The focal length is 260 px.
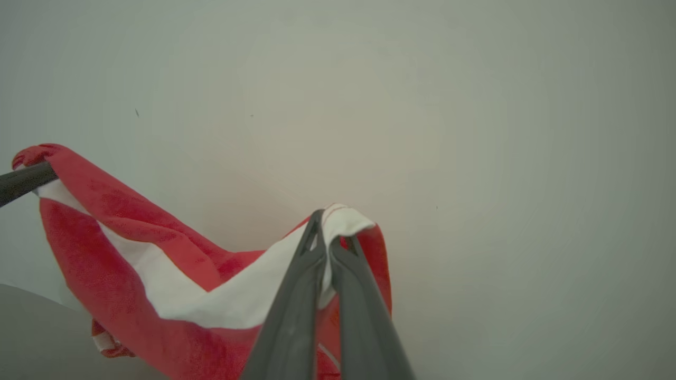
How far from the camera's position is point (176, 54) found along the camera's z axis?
28.9 centimetres

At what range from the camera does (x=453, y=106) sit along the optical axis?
21.3 cm

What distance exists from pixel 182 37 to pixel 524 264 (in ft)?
1.382

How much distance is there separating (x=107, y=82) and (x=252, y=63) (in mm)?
245

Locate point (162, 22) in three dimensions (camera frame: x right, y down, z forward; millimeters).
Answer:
(-198, -211, 283)

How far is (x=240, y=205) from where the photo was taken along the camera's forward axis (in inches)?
12.92

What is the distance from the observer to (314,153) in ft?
0.884

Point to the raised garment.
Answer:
(95, 275)

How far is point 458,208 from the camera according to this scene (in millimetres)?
238

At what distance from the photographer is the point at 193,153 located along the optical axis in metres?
0.327

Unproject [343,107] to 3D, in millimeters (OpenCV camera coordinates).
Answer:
(5, -96, 244)

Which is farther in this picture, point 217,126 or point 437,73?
point 217,126

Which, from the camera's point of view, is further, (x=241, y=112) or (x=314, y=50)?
(x=241, y=112)

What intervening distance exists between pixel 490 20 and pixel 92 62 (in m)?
0.490

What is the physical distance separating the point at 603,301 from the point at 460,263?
0.407ft

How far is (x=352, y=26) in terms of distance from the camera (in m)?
0.219

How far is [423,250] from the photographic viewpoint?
263 millimetres
